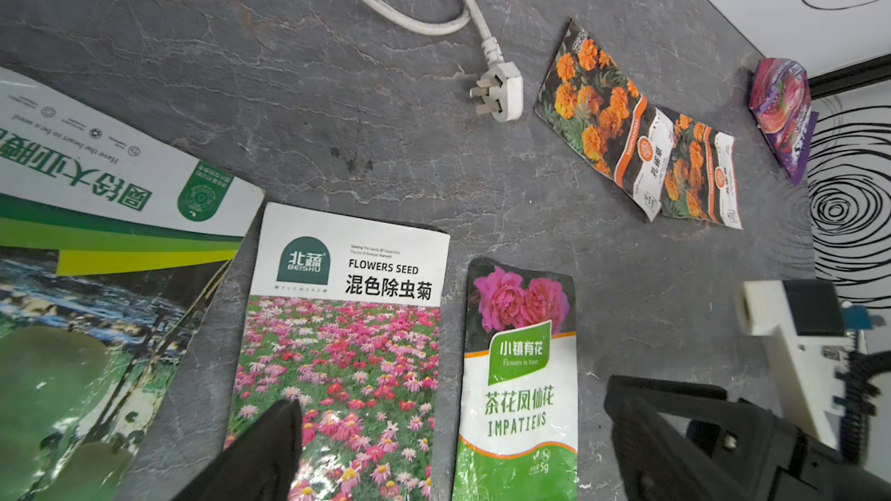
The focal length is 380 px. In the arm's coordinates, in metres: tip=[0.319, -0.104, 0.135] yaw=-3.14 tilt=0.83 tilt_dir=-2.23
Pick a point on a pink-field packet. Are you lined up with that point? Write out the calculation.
Pink-field packet: pixel (341, 350)
Spot straight below the gripper: (322, 330)
Gap right in the image ≈ 0.010 m
Gap up in the image ≈ -0.010 m
Image right, in the arm's axes = (cos(yaw), sin(yaw)) = (cos(-3.14), sin(-3.14)) = (-1.000, -0.002)
Image up, in the arm's axes = (-sin(yaw), cos(yaw)) = (0.002, -1.000)
Move = gap right × image right + gap up × image up = 0.010 × (-1.000, -0.002) + (-0.010) × (0.002, -1.000) = (-0.010, 0.010) m
Target = tip + move = (0.319, -0.104) + (-0.010, 0.010) = (0.309, -0.094) m
Distance to move = √((-0.010)² + 0.010²) = 0.014 m
Lined up (within 0.02 m)? 0.014 < 0.02, so yes
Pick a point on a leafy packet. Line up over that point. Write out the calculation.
Leafy packet: pixel (517, 399)
Spot straight below the gripper: (322, 330)
Gap right in the image ≈ 0.130 m
Gap up in the image ≈ -0.053 m
Image right, in the arm's axes = (cos(yaw), sin(yaw)) = (cos(-3.14), sin(-3.14)) = (-1.000, -0.002)
Image up, in the arm's axes = (-sin(yaw), cos(yaw)) = (0.002, -1.000)
Move = gap right × image right + gap up × image up = 0.130 × (-1.000, -0.002) + (-0.053) × (0.002, -1.000) = (-0.130, 0.053) m
Target = tip + move = (0.319, -0.104) + (-0.130, 0.053) = (0.189, -0.051) m
Distance to move = √((-0.130)² + 0.053²) = 0.140 m
Lined up before the move (within 0.02 m)? 0.140 ≥ 0.02, so no
